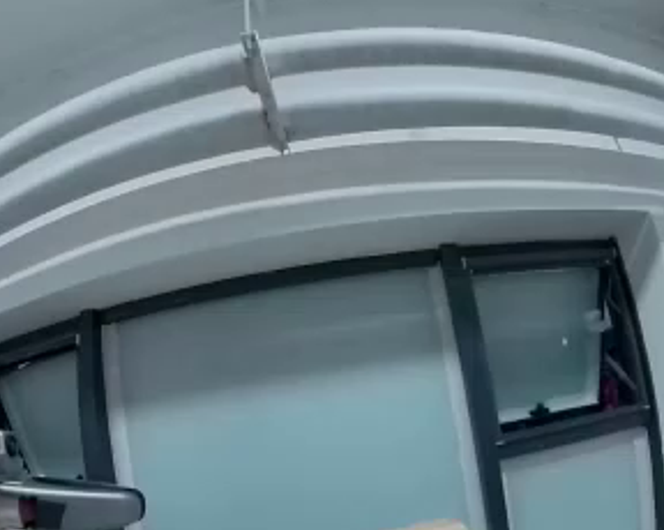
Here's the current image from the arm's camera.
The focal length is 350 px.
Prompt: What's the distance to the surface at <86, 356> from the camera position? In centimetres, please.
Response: 153.9 centimetres.

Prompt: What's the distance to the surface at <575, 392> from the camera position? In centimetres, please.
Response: 156.3 centimetres.

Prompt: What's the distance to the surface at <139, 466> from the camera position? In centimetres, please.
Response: 138.3 centimetres.

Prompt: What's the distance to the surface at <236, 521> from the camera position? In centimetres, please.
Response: 123.1 centimetres.

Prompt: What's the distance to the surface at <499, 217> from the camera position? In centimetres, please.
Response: 143.1 centimetres.

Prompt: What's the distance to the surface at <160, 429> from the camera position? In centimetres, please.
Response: 144.8 centimetres.

